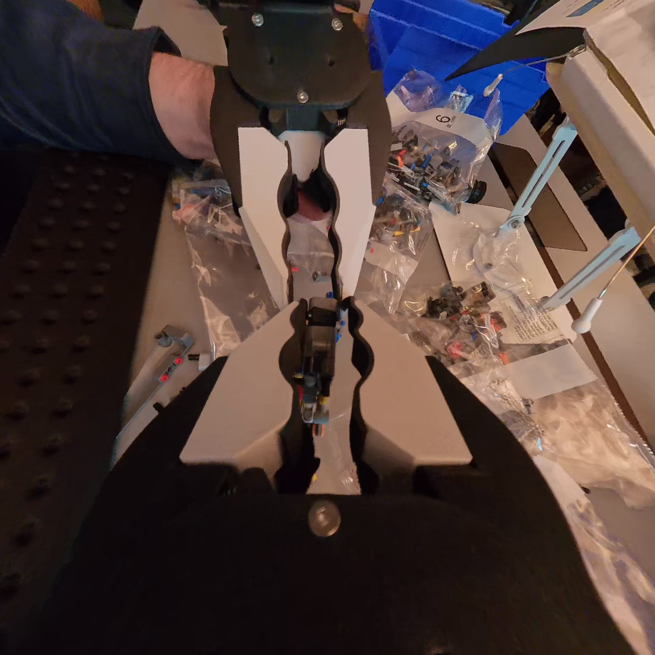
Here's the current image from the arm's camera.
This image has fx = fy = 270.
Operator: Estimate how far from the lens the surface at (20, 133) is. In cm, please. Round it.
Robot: Maybe 24 cm.
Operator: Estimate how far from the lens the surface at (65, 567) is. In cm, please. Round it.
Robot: Roughly 15 cm from the viewpoint.
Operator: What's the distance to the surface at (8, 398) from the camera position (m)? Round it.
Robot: The camera is 0.17 m from the surface at (8, 398).
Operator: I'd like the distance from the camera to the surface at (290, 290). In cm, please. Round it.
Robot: Roughly 15 cm.
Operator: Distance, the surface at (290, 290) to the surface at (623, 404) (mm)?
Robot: Estimated: 421 mm.
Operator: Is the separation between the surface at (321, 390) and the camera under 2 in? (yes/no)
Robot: No
